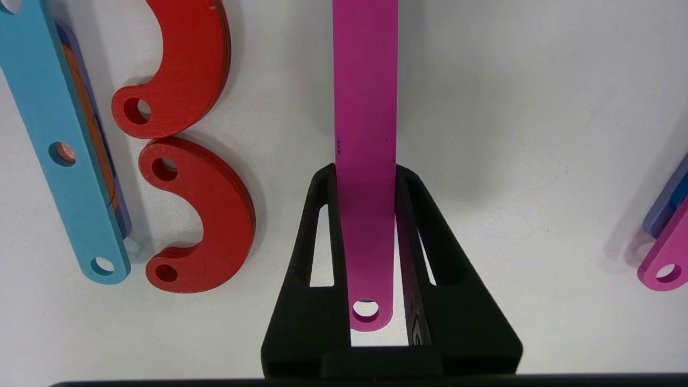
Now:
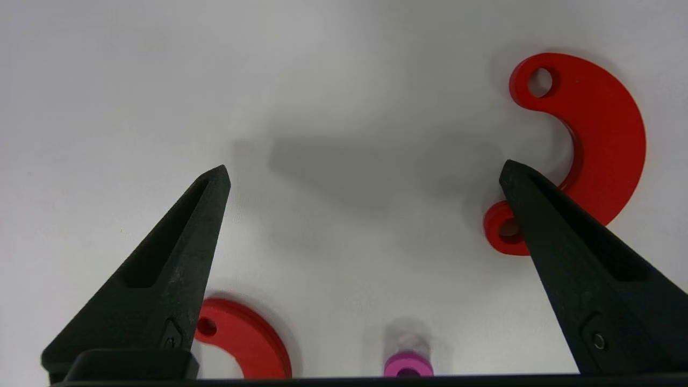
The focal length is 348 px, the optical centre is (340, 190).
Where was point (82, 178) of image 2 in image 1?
out of view
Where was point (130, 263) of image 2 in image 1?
on the gripper
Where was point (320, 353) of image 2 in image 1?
[259, 0]
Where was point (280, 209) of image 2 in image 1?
out of view
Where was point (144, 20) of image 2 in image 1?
out of view
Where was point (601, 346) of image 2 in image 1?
on the gripper
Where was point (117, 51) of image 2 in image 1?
out of view
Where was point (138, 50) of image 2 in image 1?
out of view
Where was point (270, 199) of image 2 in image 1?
out of view
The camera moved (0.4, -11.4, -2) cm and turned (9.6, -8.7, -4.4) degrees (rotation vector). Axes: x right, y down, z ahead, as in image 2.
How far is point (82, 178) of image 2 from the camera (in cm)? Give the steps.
Match in image 1: out of view, so can't triangulate
Depth by eye ~ 15.0 cm
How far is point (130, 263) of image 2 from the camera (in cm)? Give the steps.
Match in image 1: it moves with the camera, so can't triangulate
Depth by eye ~ 7.8 cm
